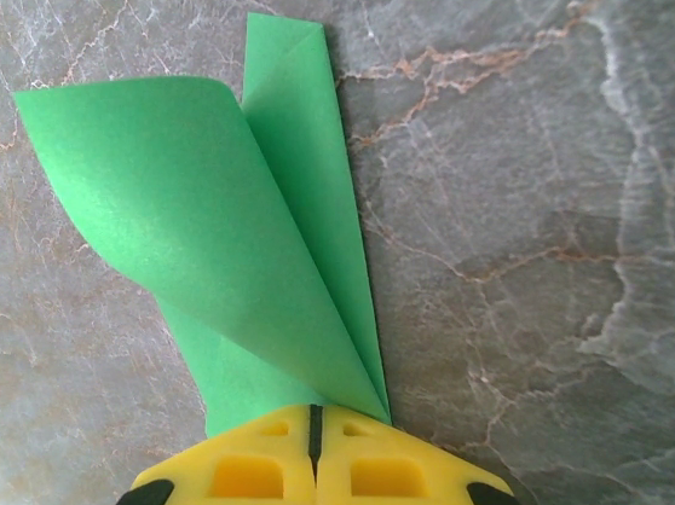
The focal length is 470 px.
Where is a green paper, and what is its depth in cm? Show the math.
Location: (234, 224)
Endpoints: (107, 259), (355, 211)
Apparent span = √((355 − 107)² + (259 − 211)²) = 253 px
Actual span ≈ 3.7 cm
Distance = focal length × actual span / apparent span = 470 × 3.7 / 253 = 6.9 cm
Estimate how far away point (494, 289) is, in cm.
6.5
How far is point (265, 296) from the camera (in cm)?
6.8
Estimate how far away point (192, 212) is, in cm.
6.2
